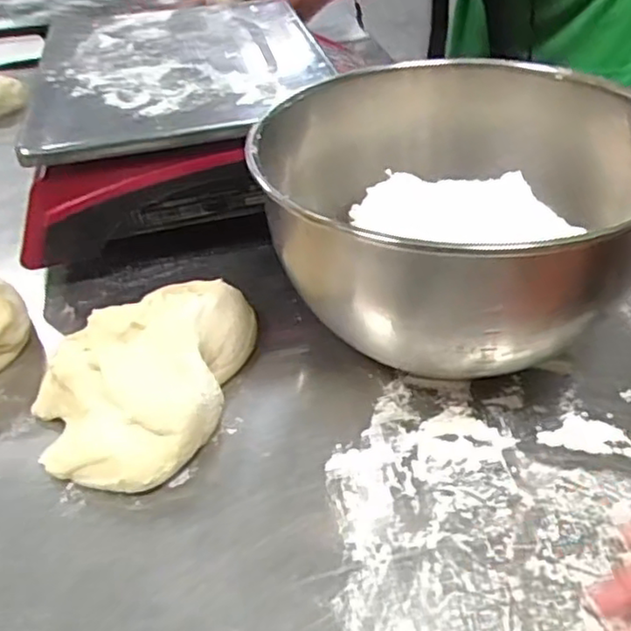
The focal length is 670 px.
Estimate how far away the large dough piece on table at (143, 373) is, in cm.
38.4
